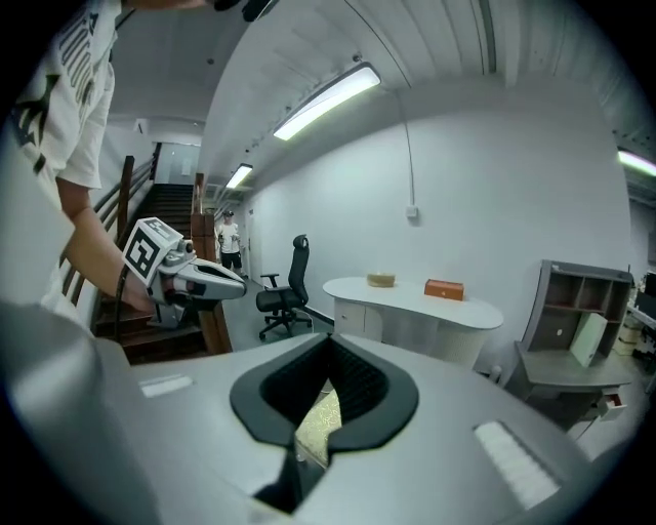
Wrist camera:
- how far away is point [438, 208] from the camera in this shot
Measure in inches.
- The camera is 39.8 in from point [438, 208].
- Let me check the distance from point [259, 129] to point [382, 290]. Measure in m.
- Just about 2.426 m.
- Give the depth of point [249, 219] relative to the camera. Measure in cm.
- Point [249, 219] sits about 372.0 cm away.
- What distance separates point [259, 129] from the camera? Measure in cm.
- Its depth is about 161.6 cm.
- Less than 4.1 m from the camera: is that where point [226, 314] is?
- yes
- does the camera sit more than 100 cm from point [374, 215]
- yes
